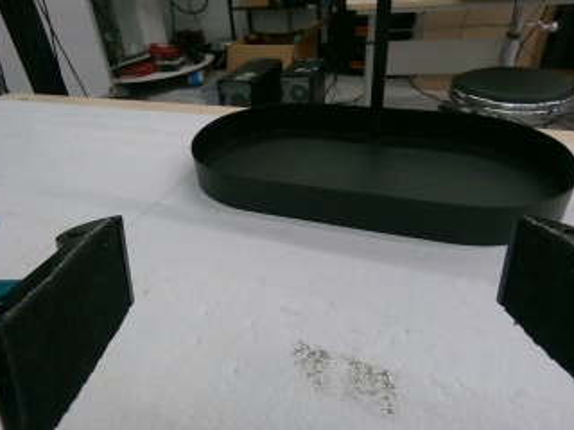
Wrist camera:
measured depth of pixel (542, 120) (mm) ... 1027
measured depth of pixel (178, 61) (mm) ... 2834
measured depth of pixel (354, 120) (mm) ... 381
